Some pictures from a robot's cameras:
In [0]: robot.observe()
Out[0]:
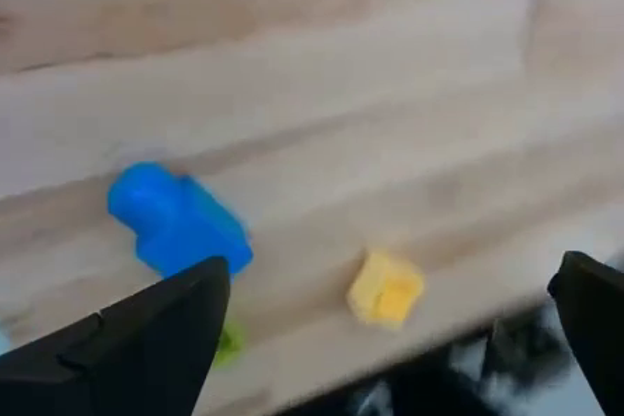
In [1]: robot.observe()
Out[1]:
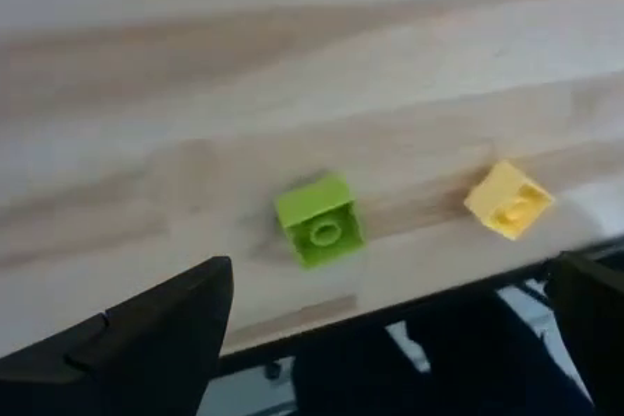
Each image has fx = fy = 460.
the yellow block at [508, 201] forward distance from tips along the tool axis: 0.123 m
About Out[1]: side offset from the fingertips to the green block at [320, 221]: 0.023 m to the left
